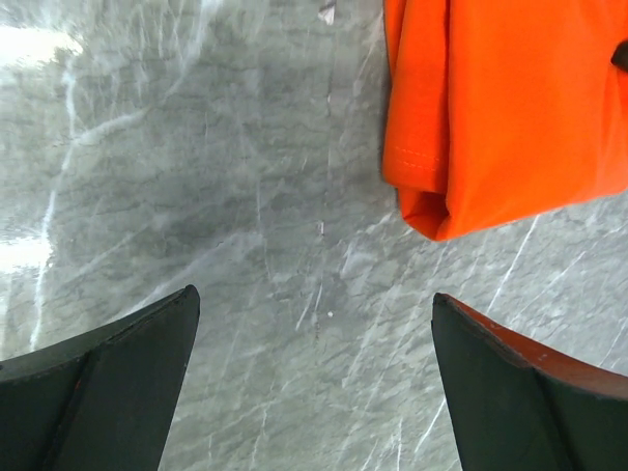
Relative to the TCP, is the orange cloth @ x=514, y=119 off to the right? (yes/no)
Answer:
Yes.
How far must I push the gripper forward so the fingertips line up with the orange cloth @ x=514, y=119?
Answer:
About 4.1 in.
